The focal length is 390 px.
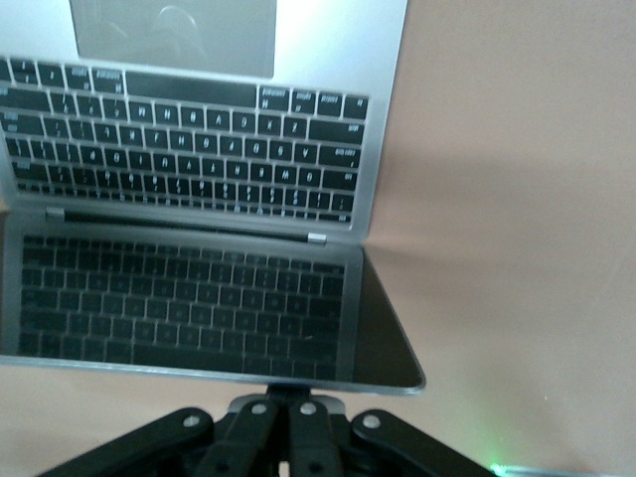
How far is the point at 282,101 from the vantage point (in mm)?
281

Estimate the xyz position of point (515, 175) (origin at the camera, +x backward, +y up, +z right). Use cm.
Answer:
(-31.0, 5.2, 15.8)

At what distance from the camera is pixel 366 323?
226 millimetres

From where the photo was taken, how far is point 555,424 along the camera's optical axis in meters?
0.439

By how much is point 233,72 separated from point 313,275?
15.6 centimetres

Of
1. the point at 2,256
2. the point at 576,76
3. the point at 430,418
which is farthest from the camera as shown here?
the point at 430,418

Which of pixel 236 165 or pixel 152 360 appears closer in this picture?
pixel 152 360

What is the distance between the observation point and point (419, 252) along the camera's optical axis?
0.343 meters

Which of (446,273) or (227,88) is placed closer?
(227,88)

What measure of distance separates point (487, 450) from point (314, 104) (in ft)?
1.467

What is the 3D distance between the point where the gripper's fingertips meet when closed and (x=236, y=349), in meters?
0.047

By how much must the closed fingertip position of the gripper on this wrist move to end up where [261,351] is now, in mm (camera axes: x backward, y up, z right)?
(-34, 3, -19)

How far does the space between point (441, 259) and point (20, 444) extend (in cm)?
54.4

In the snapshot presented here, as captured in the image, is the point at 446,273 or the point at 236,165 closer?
the point at 236,165

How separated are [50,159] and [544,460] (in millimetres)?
616

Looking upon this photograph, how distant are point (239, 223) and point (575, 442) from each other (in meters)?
0.468

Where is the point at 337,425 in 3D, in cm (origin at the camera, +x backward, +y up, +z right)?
(-11.7, -5.7, 0.5)

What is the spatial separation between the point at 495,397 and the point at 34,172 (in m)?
0.494

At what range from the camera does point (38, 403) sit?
0.436 metres

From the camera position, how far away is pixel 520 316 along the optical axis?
372 mm

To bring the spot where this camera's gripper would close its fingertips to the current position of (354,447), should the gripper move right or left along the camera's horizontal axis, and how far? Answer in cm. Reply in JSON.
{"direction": "right", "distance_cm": 2.0}

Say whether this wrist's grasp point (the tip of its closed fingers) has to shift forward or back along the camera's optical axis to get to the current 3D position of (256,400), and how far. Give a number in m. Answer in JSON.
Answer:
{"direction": "back", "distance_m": 0.044}

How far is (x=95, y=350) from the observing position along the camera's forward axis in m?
0.187

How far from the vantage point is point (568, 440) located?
1.480 feet

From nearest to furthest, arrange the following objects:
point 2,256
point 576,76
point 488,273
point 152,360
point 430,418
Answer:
point 152,360
point 2,256
point 576,76
point 488,273
point 430,418

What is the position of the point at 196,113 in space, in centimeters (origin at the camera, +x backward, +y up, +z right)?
(-28.5, 9.4, -9.3)

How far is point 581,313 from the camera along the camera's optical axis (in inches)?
14.56
